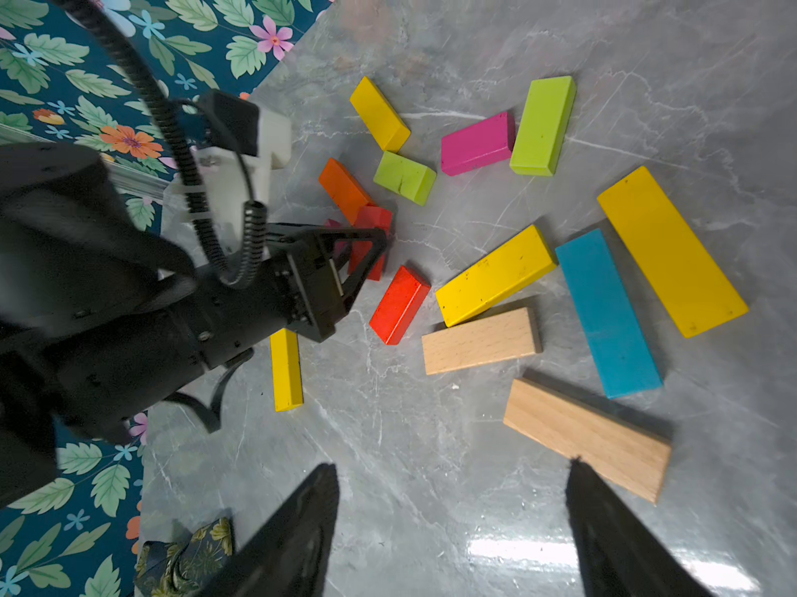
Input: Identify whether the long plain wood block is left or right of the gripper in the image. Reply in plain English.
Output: Aligning the TCP with the long plain wood block requires a shift to the right.
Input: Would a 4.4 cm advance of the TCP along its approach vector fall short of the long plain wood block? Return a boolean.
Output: True
